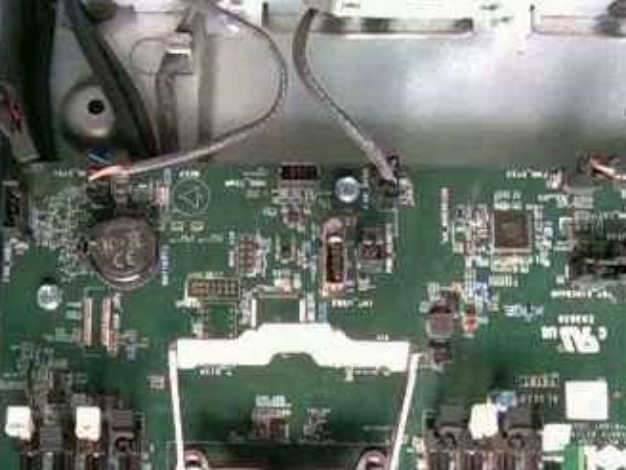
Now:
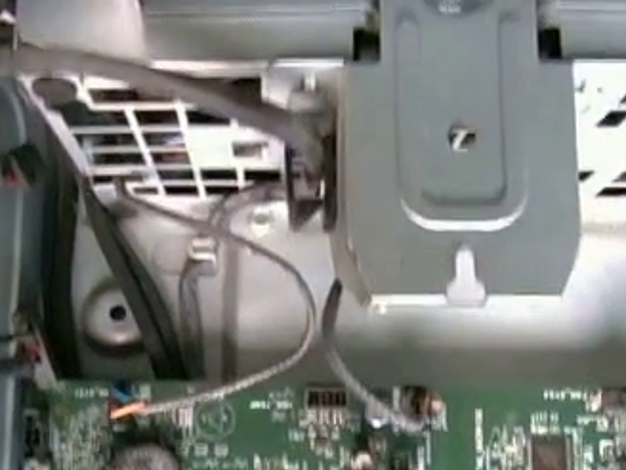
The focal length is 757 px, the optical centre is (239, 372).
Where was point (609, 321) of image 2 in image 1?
[569, 114]
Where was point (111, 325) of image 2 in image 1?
[89, 119]
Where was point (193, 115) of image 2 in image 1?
out of view
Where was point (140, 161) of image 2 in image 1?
out of view
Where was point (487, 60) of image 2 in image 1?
out of view
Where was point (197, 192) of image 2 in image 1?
out of view
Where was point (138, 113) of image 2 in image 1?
out of view
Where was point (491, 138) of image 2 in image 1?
out of view
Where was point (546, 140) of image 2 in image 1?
out of view
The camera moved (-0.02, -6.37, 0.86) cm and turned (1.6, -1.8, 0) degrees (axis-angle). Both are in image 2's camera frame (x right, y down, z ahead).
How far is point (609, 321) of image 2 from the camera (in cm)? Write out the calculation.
Same point in image 1: (569, 114)
Lens distortion: small
With the camera's turn undone = (569, 114) rotated by (-1.6, 1.8, 0) degrees = (595, 134)
Parallax in y = 134 - 321 = -187 px
Pixels from centre = 134 - 372 = -238 px
Depth = (focal length * move down - pixels from centre * move ahead) / parallax = (757 * (-6.37) - (-238) * 0.86) / (-187) = (-4822.09 - (-204.68)) / (-187) = -4617.41 / (-187) = 24.7 cm
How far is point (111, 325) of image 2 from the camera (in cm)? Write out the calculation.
Same point in image 1: (89, 119)
Lens distortion: small
With the camera's turn undone = (89, 119) rotated by (-1.6, 1.8, 0) degrees = (115, 144)
Parallax in y = 144 - 325 = -181 px
Pixels from centre = 144 - 372 = -228 px
Depth = (focal length * move down - pixels from centre * move ahead) / parallax = (757 * (-6.37) - (-228) * 0.86) / (-181) = (-4822.09 - (-196.08)) / (-181) = -4626.01 / (-181) = 25.6 cm
